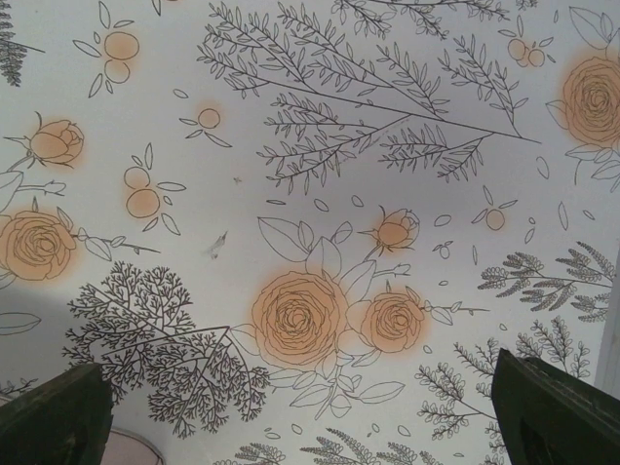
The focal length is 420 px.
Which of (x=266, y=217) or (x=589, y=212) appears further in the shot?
(x=589, y=212)

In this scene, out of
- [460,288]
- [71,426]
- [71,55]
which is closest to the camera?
[71,426]

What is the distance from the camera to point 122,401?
0.161 metres

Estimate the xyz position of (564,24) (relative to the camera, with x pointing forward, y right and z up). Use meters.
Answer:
(0.195, 0.118, 0.096)

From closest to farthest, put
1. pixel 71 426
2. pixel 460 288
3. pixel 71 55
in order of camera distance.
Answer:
pixel 71 426, pixel 71 55, pixel 460 288

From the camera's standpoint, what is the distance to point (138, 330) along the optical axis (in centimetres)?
16.3

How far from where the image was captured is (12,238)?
154 mm

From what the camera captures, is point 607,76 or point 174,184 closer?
point 174,184

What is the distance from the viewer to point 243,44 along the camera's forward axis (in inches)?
6.66

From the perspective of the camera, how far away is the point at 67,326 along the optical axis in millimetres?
158

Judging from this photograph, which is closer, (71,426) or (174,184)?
(71,426)

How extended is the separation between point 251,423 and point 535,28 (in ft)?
0.705

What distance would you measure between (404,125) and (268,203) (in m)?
0.068

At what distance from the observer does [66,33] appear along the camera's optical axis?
0.157 metres

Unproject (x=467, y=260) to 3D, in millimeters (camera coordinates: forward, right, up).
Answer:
(187, 70, -13)

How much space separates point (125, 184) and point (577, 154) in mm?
201

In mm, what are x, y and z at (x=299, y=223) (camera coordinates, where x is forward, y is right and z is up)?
(174, -4, 4)

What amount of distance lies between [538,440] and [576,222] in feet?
0.475

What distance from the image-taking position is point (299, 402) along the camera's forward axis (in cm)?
17.4

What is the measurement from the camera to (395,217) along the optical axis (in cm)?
18.1

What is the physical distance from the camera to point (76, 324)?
0.520ft

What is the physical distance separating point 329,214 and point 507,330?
98mm

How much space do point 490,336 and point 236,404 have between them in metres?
0.116
